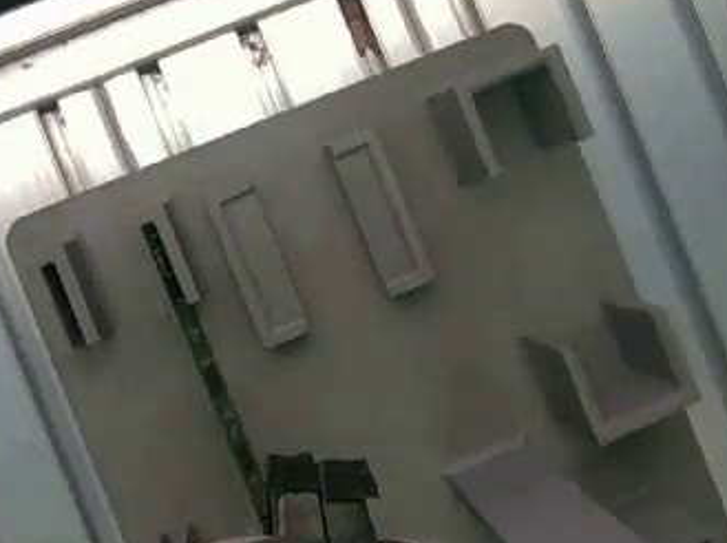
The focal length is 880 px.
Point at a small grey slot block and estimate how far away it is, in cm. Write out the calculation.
Location: (359, 157)
Opposite edges: (349, 136), (411, 289)
Apparent size = sqrt((411 - 349)**2 + (289 - 136)**2) = 165 px
Real size ~ 5.8 cm
Distance = focal length * real size / apparent size = 880 * 5.8 / 165 = 30.9 cm
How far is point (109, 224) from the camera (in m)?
0.32
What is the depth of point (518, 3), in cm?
33.2
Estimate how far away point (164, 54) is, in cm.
33.0
